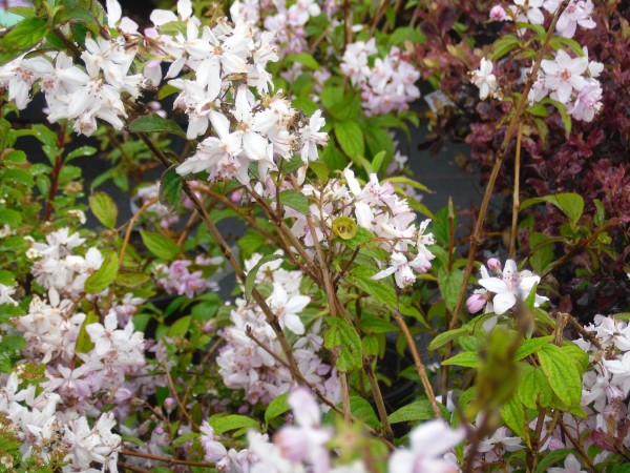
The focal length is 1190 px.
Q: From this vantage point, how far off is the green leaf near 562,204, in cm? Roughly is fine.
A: That's 50 centimeters.
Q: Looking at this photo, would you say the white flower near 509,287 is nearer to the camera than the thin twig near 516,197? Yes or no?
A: yes
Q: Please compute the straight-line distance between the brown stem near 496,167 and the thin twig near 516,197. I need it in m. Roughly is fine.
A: About 0.06 meters, straight-line.
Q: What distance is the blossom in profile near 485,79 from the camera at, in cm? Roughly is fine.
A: The blossom in profile near 485,79 sits about 53 centimeters away.
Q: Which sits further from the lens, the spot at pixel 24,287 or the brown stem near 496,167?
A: The spot at pixel 24,287 is more distant.
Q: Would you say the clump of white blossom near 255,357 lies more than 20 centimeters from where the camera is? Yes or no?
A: yes
